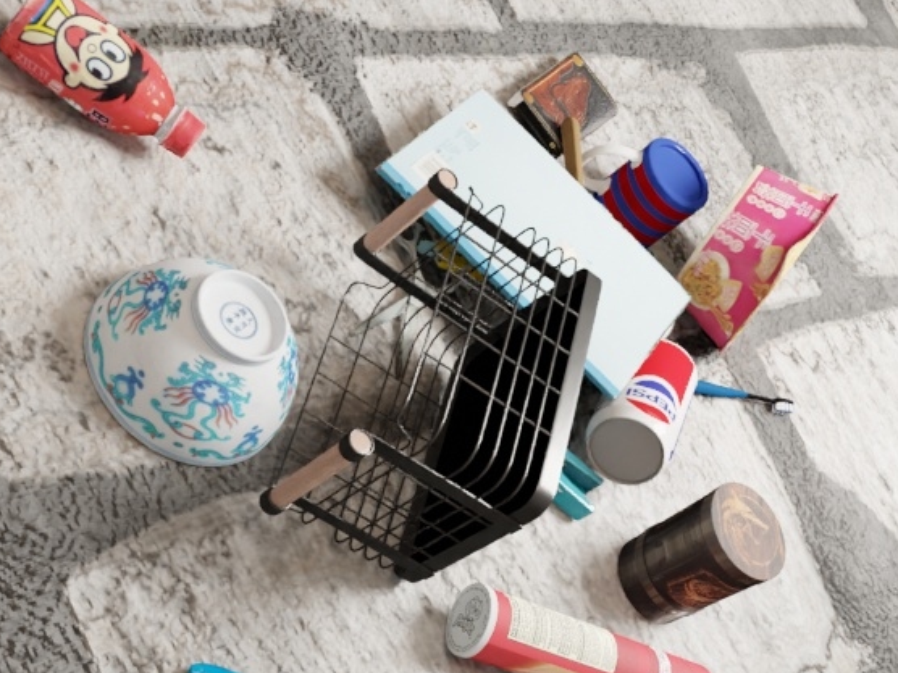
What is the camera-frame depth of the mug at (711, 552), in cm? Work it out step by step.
Edges: (621, 587), (778, 519)
Real span across the view ~ 13.3 cm
Apparent span = sqrt((778 - 621)**2 + (587 - 519)**2) = 171 px
Focal length ~ 1480 px
Distance = focal length * real span / apparent span = 1480 * 13.3 / 171 = 115.1 cm
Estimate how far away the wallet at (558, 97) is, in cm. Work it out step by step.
Edges: (529, 130), (598, 78)
Real span across the view ~ 8.0 cm
Apparent span = sqrt((598 - 529)**2 + (130 - 78)**2) = 86 px
Distance = focal length * real span / apparent span = 1480 * 8.0 / 86 = 137.7 cm
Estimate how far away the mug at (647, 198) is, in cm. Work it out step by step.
Edges: (619, 222), (696, 159)
Real span across the view ~ 9.0 cm
Apparent span = sqrt((696 - 619)**2 + (222 - 159)**2) = 99 px
Distance = focal length * real span / apparent span = 1480 * 9.0 / 99 = 134.5 cm
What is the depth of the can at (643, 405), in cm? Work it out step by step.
Edges: (695, 363), (599, 472)
Real span across the view ~ 11.7 cm
Apparent span = sqrt((695 - 599)**2 + (472 - 363)**2) = 145 px
Distance = focal length * real span / apparent span = 1480 * 11.7 / 145 = 119.4 cm
